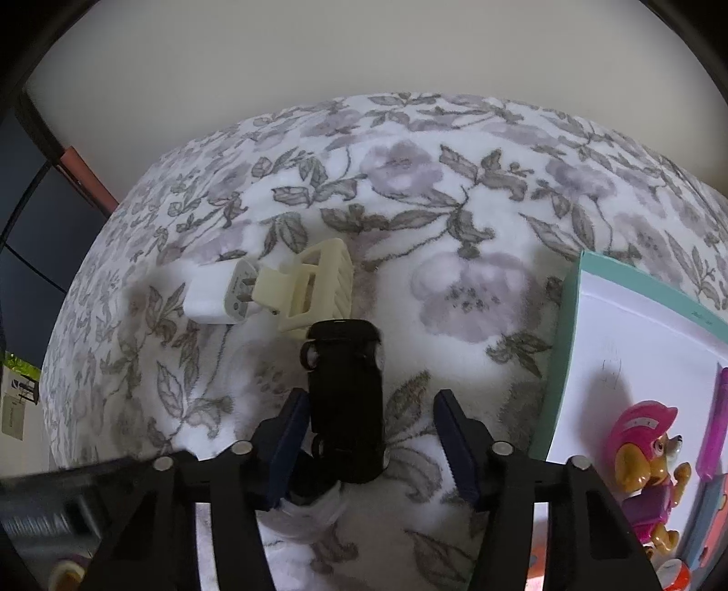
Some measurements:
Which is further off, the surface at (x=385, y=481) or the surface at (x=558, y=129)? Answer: The surface at (x=558, y=129).
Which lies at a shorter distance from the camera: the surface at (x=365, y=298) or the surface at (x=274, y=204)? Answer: The surface at (x=365, y=298).
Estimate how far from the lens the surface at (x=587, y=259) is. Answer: 108 millimeters.
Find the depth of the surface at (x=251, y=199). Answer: 232 millimeters.
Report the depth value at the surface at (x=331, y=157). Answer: 219 millimeters.
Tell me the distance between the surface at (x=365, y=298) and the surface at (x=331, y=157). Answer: 150 millimeters.
